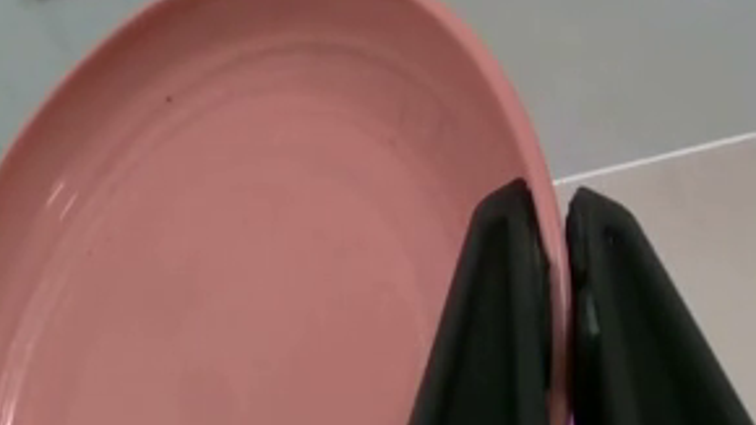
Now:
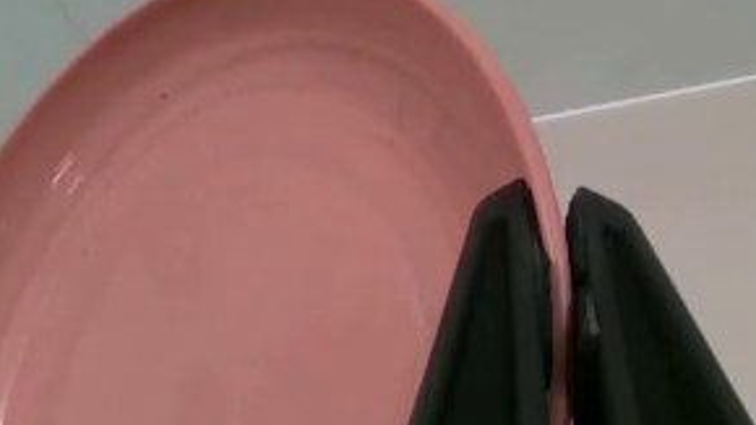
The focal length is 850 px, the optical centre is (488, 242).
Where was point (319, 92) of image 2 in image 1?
moved
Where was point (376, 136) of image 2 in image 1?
moved
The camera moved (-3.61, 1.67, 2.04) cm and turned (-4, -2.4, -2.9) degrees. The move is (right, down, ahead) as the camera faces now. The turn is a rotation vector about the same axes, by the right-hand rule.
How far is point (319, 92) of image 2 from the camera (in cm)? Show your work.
Match in image 1: it moved, so can't triangulate
Depth ≈ 16.1 cm
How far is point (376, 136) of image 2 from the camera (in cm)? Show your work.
Match in image 1: it moved, so can't triangulate
Depth ≈ 15.2 cm
